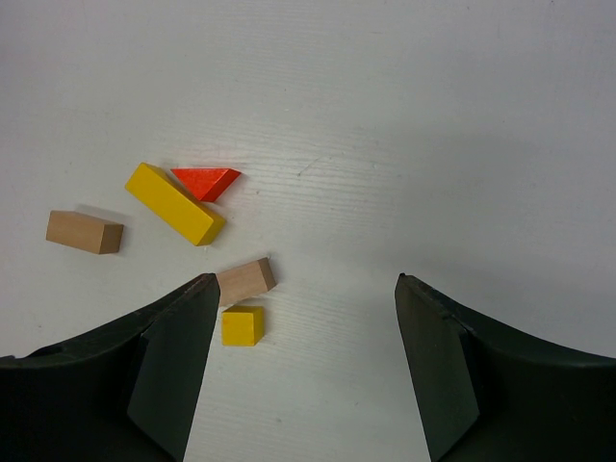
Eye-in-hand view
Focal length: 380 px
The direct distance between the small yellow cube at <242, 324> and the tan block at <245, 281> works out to 3 cm.
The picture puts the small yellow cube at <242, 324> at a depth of 28 cm.
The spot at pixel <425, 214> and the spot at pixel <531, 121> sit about 10 cm from each other.
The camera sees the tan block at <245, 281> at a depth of 28 cm.
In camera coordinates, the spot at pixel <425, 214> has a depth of 28 cm.
